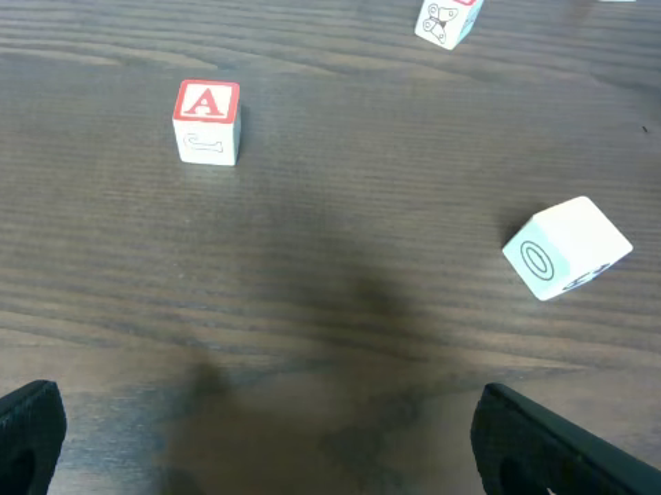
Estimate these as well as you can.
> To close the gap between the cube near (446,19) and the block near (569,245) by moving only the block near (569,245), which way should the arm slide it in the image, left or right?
left
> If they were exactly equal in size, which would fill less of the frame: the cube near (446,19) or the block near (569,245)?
the cube
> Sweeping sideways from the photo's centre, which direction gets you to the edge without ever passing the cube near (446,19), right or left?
left
